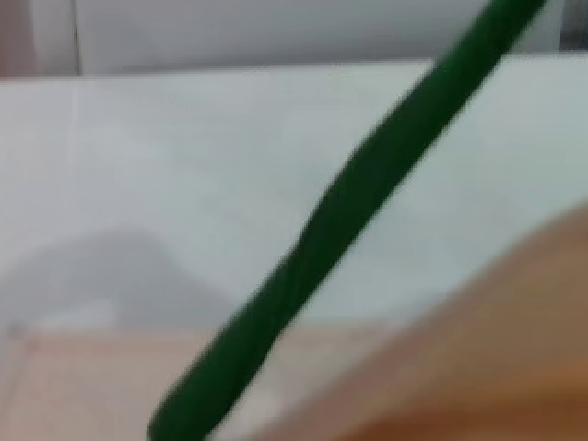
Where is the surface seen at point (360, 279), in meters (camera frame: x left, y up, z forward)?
(-0.033, -0.029, 0.558)

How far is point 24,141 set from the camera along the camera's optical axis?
701mm

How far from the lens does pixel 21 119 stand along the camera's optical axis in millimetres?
731

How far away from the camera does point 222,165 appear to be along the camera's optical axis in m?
0.670

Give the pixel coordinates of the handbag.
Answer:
(542, 393)

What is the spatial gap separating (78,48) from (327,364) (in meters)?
0.402

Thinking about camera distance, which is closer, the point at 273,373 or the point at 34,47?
the point at 273,373

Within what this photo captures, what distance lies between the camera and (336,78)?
78.7 centimetres

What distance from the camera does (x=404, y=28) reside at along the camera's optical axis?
842mm

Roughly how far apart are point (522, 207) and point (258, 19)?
0.948ft

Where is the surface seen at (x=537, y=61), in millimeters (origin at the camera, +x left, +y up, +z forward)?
(-181, 118, 814)

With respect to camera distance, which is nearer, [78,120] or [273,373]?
[273,373]

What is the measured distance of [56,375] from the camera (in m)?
0.497

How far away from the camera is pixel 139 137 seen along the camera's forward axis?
70.5cm

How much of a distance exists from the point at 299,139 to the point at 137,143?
10.0cm

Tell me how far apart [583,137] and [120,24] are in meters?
0.337

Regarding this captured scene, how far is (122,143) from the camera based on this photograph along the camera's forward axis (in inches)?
27.54
